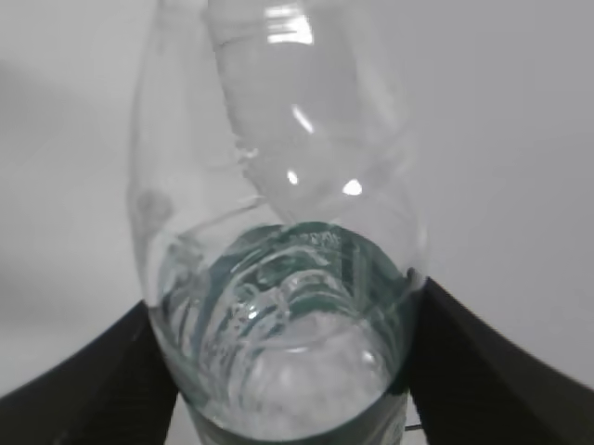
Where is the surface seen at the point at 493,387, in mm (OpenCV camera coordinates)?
(30, 28, 71)

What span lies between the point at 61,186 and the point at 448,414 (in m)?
0.255

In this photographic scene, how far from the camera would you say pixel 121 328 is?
91mm

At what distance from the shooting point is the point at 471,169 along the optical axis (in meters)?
0.339

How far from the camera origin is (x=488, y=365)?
0.077 metres

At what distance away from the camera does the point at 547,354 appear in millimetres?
305

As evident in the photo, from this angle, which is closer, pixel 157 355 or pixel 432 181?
pixel 157 355

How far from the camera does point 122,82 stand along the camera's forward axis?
0.348 meters

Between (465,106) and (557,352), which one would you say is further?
(465,106)

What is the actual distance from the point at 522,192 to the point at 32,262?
31.1cm

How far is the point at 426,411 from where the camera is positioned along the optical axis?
102 millimetres

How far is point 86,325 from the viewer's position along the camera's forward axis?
25.4cm

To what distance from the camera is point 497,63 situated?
335 mm

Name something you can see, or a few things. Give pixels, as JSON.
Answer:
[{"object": "bottle", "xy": [277, 278]}]

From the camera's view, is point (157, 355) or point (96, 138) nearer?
point (157, 355)

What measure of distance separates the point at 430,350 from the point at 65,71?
301 millimetres

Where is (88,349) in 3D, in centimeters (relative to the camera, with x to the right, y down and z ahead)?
(-3.9, 2.6, 8.4)

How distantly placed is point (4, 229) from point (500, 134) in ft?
1.047
